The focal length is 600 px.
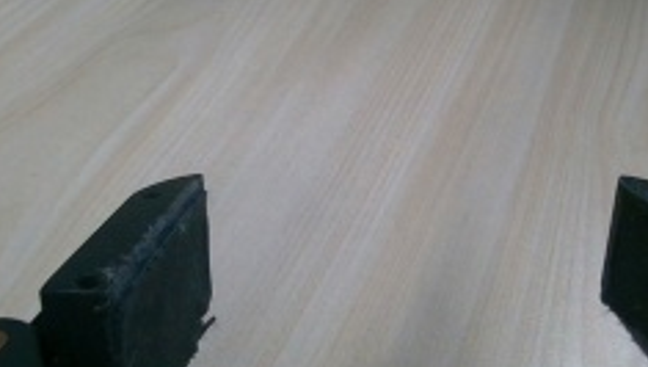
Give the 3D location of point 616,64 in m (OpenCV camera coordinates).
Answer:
(0.113, -0.046, 0.225)

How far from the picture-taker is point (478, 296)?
0.541 feet

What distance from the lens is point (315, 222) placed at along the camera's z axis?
0.178 meters

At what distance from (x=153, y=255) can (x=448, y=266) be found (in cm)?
10.9

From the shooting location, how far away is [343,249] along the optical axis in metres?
0.173

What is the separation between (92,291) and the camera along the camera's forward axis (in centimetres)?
6.9

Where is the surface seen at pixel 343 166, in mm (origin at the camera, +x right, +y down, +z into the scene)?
(6, -5, 191)

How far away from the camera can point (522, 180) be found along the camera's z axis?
0.190 meters

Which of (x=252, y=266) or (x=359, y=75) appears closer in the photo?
(x=252, y=266)

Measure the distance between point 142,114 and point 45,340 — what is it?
0.141 metres

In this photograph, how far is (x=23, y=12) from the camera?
0.232 meters

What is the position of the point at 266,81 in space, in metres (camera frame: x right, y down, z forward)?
(-0.020, -0.036, 0.213)

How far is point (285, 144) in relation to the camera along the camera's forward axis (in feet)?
0.643

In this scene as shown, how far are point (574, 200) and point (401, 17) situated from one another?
0.100 m

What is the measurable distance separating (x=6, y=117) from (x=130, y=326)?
0.508 feet

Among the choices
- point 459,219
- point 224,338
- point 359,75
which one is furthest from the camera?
point 359,75

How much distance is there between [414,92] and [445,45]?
0.030 meters

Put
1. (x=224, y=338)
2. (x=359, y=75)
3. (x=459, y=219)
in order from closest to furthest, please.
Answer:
(x=224, y=338) → (x=459, y=219) → (x=359, y=75)

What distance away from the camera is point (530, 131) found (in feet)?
0.664

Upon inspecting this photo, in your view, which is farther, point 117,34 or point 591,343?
point 117,34

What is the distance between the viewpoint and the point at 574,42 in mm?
232

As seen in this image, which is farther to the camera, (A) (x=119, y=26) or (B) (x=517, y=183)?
(A) (x=119, y=26)

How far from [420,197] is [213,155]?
0.067 m
